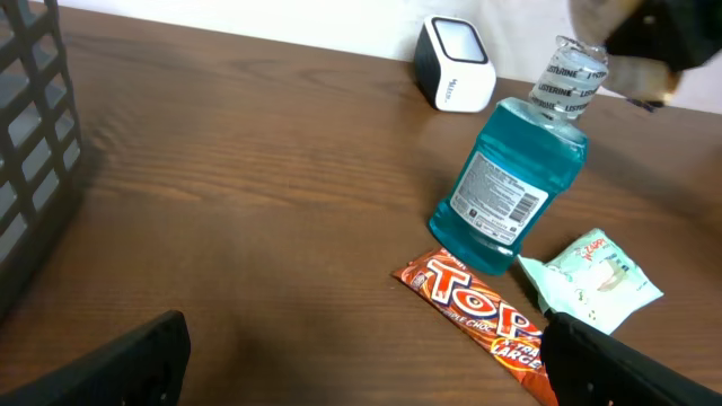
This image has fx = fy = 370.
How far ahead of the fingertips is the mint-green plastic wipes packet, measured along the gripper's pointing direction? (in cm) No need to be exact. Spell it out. sixteen centimetres
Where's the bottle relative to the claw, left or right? right
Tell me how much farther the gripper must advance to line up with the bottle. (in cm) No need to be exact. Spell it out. sixteen centimetres
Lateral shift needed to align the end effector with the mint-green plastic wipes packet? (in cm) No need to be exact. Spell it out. right: eighteen centimetres
